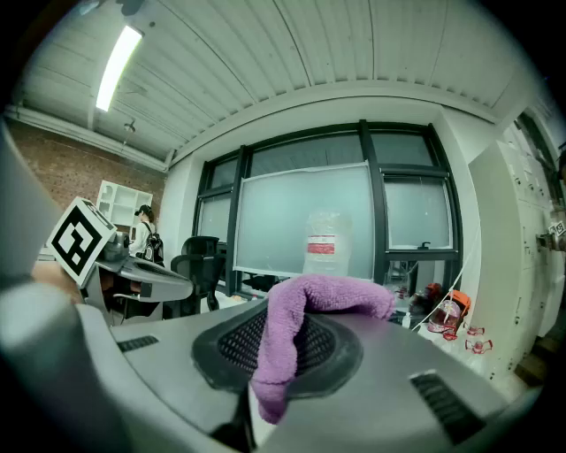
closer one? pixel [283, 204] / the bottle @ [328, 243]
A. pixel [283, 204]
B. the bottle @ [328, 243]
B. the bottle @ [328, 243]
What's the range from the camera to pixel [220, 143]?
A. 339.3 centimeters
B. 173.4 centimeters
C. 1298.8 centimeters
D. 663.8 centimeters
B. 173.4 centimeters
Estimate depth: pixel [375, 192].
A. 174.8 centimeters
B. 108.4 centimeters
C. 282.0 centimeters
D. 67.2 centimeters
B. 108.4 centimeters
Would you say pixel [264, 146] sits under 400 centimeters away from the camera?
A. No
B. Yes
B. Yes
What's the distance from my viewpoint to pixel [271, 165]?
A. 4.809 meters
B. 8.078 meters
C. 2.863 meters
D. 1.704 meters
D. 1.704 meters
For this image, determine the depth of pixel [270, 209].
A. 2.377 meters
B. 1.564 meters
B. 1.564 meters
